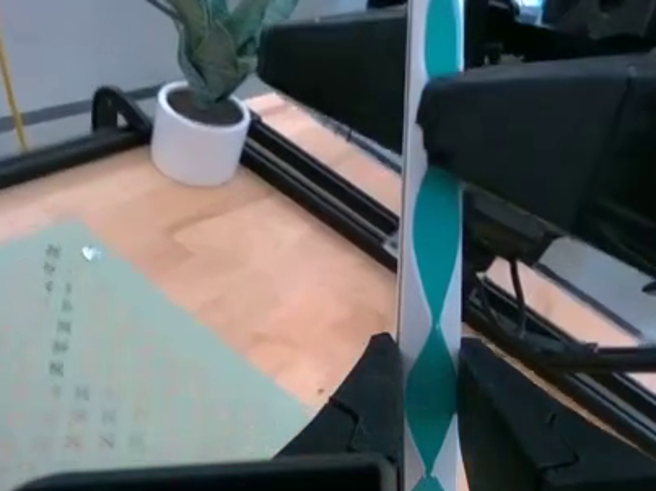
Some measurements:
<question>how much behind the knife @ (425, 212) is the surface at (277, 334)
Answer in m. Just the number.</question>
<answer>0.392</answer>
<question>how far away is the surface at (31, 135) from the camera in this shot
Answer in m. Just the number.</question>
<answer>1.904</answer>
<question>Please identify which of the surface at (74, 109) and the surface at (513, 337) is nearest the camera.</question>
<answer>surface at (513, 337)</answer>
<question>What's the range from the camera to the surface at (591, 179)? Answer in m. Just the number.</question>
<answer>0.087</answer>
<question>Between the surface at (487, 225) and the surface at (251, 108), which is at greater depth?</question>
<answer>surface at (251, 108)</answer>
